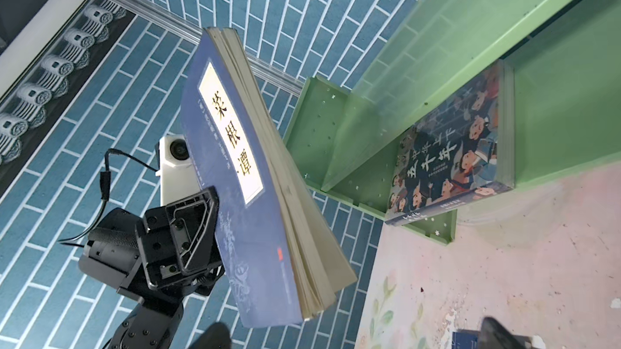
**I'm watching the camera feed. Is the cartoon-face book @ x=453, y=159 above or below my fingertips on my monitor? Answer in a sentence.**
The cartoon-face book @ x=453, y=159 appears above the fingertips in the 2D image.

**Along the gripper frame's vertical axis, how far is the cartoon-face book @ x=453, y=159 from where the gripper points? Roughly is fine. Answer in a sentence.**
The TCP, moving up or down in the tool frame to center on the cartoon-face book @ x=453, y=159, needs to go 0.08 m down.

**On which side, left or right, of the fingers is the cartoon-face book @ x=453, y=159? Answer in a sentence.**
Measured against the claw, the cartoon-face book @ x=453, y=159 lies right.

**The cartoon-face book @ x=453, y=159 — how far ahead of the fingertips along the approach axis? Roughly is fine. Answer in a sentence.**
The forward offset of the cartoon-face book @ x=453, y=159 from the gripper's fingertips along the approach axis is 0.29 m.

